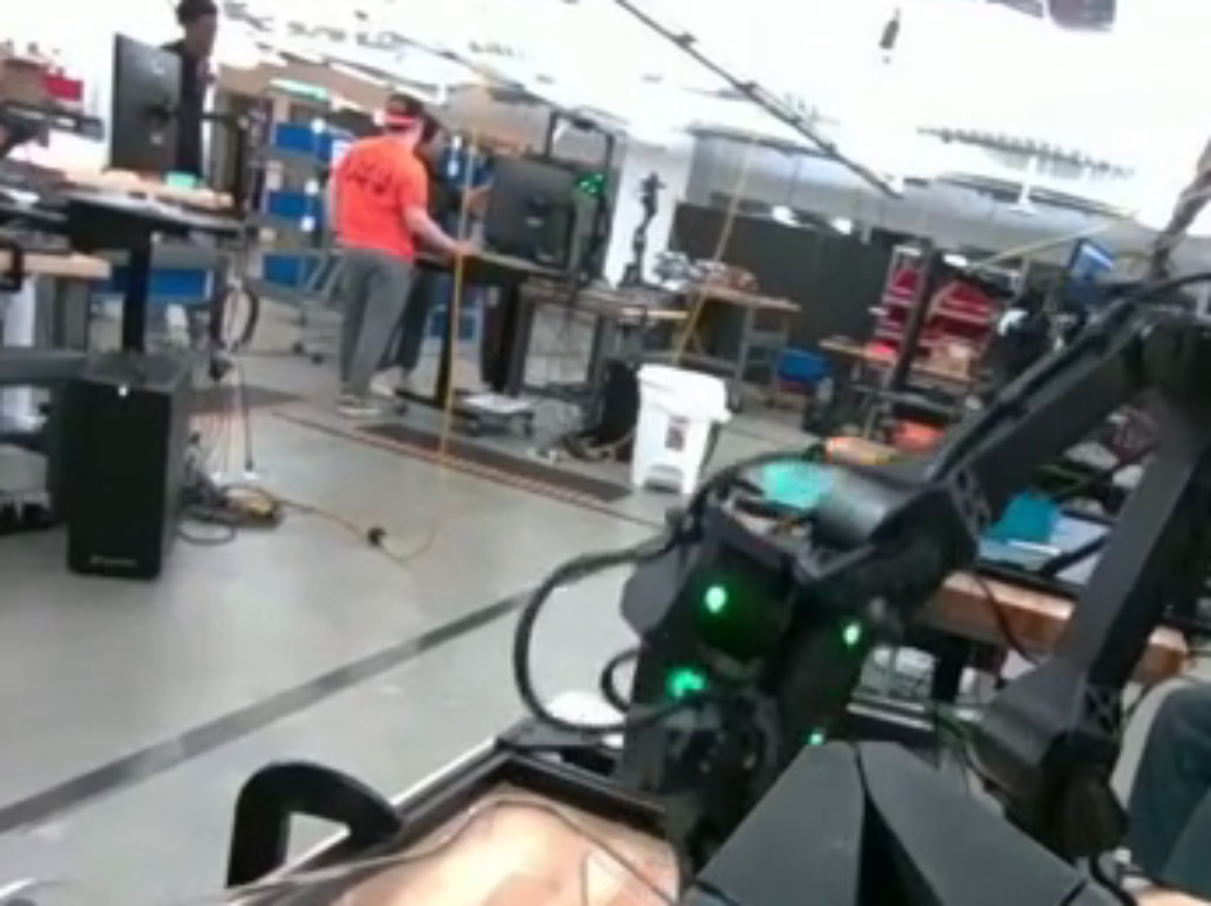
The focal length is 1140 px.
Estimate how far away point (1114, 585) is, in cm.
69.2
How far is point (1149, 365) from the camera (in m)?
0.628
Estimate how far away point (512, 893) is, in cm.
68.2
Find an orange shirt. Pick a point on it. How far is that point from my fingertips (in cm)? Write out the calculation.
Where the fingertips would meet: pixel (861, 798), depth ~ 11.0 cm
Orange shirt: pixel (379, 173), depth ~ 501.7 cm
Ahead = object depth - fingertip depth = 501.7 - 11.0 = 490.7 cm
Right of the fingertips ~ -168.5 cm
Down from the fingertips ~ -192.0 cm
Straight-line distance = sqrt(ahead**2 + right**2 + down**2) = sqrt(490.7**2 + (-168.5)**2 + (-192.0)**2) = 553.2 cm
